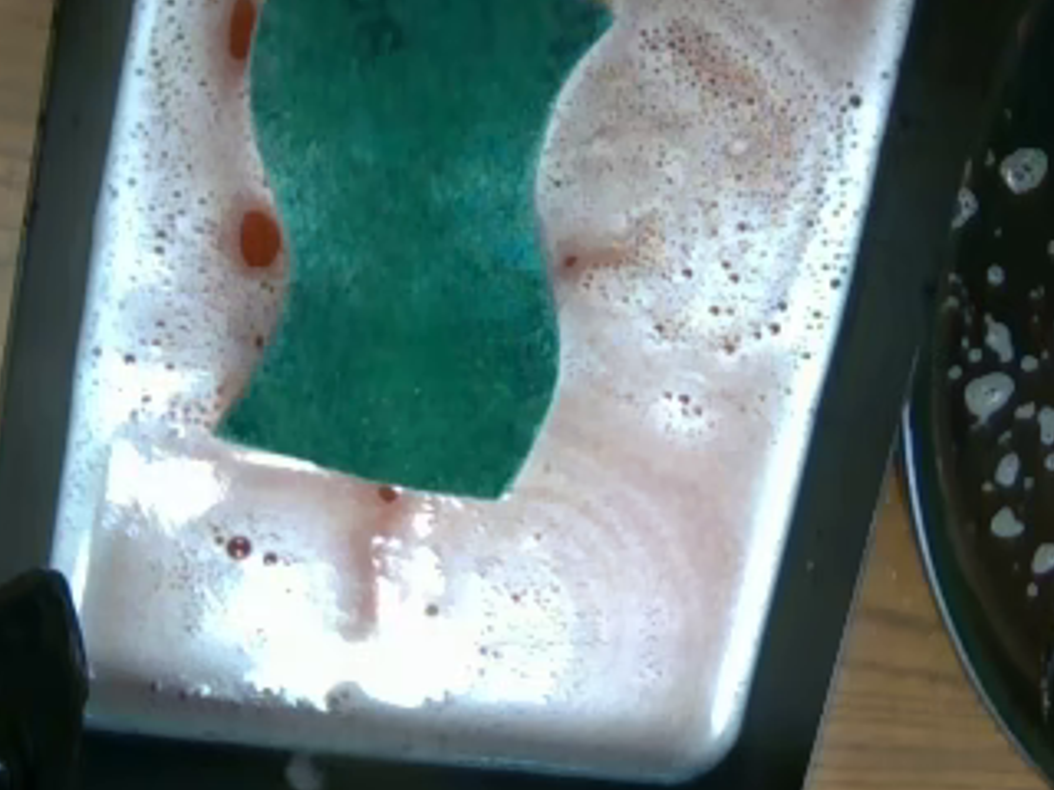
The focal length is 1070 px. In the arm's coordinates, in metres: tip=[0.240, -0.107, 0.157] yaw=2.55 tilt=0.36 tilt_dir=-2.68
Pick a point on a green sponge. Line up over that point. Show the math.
Green sponge: pixel (416, 44)
Going straight down, the gripper lands at: (444, 316)
Error right in the picture ≈ -0.006 m
Error up in the picture ≈ 0.057 m
Picture right, in the arm's axes = (cos(yaw), sin(yaw)) = (cos(2.55), sin(2.55)) = (-0.830, 0.558)
Picture up, in the arm's axes = (-sin(yaw), cos(yaw)) = (-0.558, -0.830)
Move = error right × picture right + error up × picture up = -0.006 × (-0.830, 0.558) + 0.057 × (-0.558, -0.830) = (-0.027, -0.051) m
Goal = tip + move = (0.240, -0.107) + (-0.027, -0.051) = (0.213, -0.158) m
Distance to move = √((-0.027)² + (-0.051)²) = 0.058 m
Lined up to begin with (within 0.02 m)? 0.058 ≥ 0.02, so no
